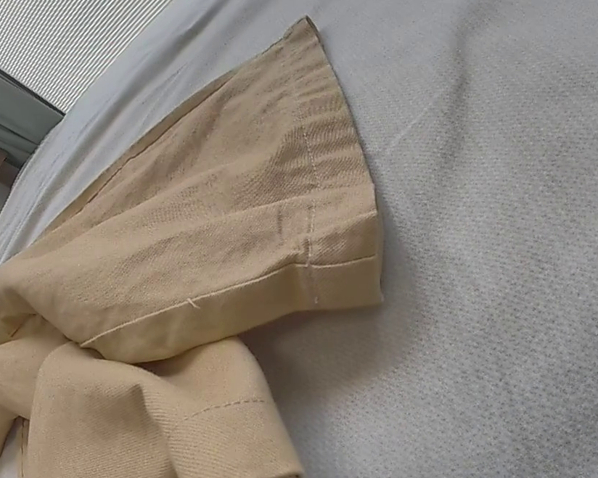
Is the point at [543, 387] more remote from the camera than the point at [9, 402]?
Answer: No
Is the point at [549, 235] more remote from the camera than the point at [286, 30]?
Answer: No
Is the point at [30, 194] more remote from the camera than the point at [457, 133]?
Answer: Yes
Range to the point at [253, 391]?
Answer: 9.3 centimeters
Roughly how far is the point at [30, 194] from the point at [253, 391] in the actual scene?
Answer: 85.7 centimeters
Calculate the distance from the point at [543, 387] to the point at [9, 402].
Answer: 25.1 centimeters
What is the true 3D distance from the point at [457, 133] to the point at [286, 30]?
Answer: 17.5 centimeters
